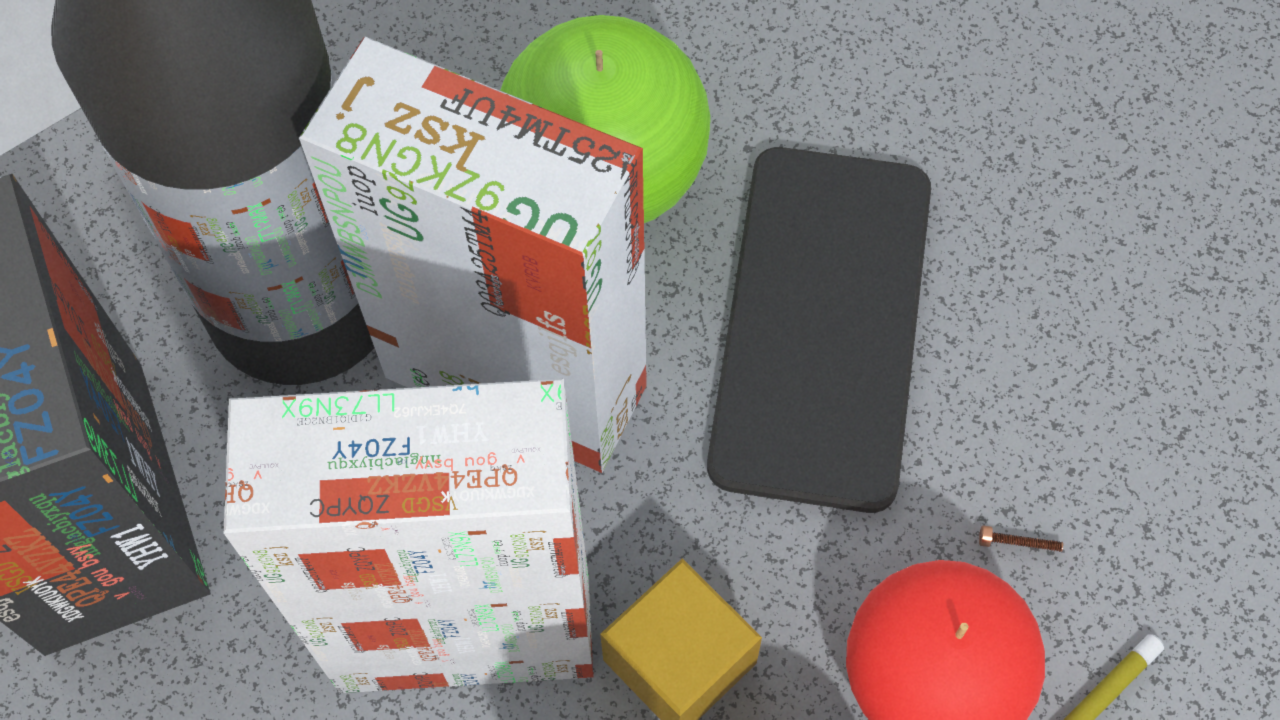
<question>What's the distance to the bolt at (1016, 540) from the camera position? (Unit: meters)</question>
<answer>0.63</answer>
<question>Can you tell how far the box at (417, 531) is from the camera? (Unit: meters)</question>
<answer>0.46</answer>
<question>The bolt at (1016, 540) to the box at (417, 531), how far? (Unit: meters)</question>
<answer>0.26</answer>
